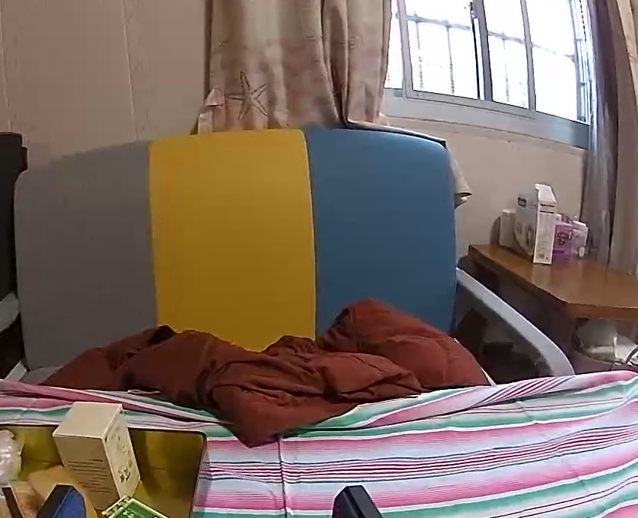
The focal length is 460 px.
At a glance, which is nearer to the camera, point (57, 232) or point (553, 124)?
point (57, 232)

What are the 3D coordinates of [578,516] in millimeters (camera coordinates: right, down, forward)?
(297, 241, 380)

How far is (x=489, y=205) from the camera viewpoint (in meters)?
1.490

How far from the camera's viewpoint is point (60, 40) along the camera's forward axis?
111.8 centimetres

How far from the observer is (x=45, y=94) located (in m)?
1.151

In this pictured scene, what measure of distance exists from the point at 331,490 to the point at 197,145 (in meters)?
0.904

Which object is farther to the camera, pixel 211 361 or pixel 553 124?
pixel 553 124

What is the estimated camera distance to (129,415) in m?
0.508

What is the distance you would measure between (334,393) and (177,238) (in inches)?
25.25

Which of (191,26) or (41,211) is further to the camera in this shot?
(191,26)

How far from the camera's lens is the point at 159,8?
3.800 feet

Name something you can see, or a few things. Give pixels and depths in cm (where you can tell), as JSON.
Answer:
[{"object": "tall cream box", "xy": [95, 456], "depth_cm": 32.5}, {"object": "gold tin", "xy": [193, 482]}, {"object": "rumpled dark red garment", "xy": [294, 377], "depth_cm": 55.9}]

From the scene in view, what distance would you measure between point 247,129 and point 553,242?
3.149 feet

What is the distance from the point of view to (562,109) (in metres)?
1.553

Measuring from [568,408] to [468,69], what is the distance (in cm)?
126.2

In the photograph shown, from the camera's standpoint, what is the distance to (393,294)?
112.2 centimetres

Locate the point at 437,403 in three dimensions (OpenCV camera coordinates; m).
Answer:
(0.159, 0.176, 0.561)

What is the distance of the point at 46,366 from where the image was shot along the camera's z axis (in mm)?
1006
